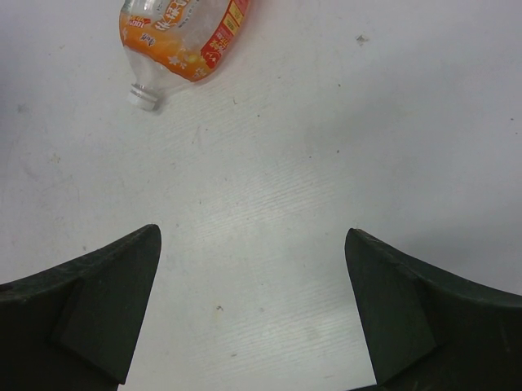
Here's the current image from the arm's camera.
(1) How far am I from the orange label at column 155, row 40, measured at the fingertips? Answer in a sentence.
Solution: The gap between the jaw tips and the orange label at column 155, row 40 is about 260 mm.
(2) How far am I from the white cap, measured at the fingertips? Answer in a sentence.
Solution: The gap between the jaw tips and the white cap is about 268 mm.
